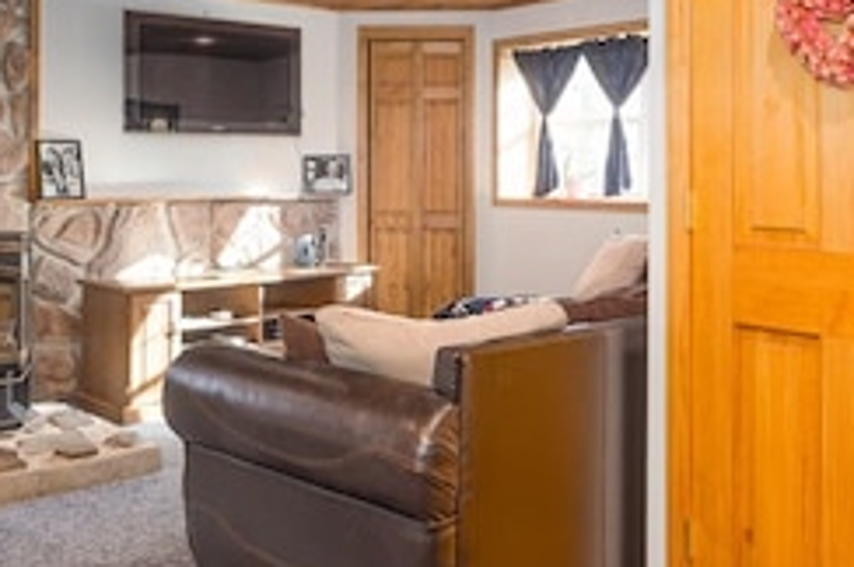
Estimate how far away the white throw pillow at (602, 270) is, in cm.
360.7
